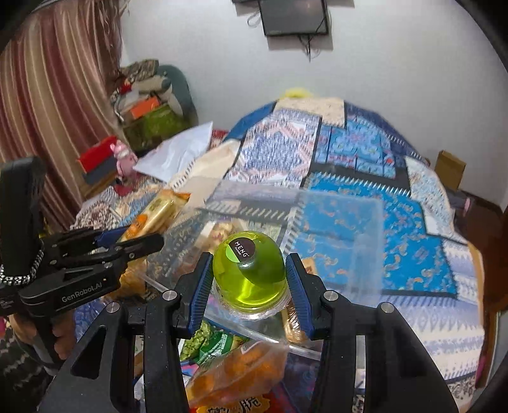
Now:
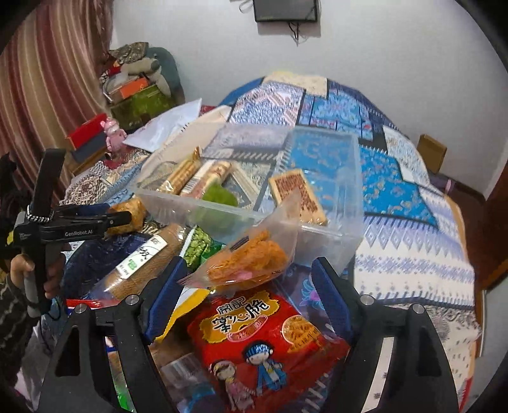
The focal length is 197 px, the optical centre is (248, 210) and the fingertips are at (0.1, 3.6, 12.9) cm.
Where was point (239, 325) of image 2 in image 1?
out of view
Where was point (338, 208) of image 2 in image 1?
[353, 286]
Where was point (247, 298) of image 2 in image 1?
[242, 395]
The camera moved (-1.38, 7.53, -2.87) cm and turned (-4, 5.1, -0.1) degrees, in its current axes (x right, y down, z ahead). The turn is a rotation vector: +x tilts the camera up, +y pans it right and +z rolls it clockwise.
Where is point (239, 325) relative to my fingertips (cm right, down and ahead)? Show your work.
Same point in image 1: out of view, so can't triangulate
Depth by eye ≈ 12.1 cm
Right of the camera ≈ -0.6 cm
Down from the camera ≈ 8.1 cm
From the fingertips = (right, down, depth) − fingertips = (-0.6, 8.1, 12.1) − (0.1, 3.6, 12.9) = (-0.7, 4.5, -0.8) cm
Between the fingers? no
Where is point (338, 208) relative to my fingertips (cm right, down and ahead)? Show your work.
Same point in image 1: (353, 286)
Lens distortion: too large to triangulate
Depth by eye ≈ 23.0 cm
Right of the camera ≈ 11.4 cm
Down from the camera ≈ -0.3 cm
From the fingertips = (right, down, depth) − fingertips = (11.4, -0.3, 23.0) − (0.1, 3.6, 12.9) = (11.3, -3.9, 10.1) cm
Between the fingers? no
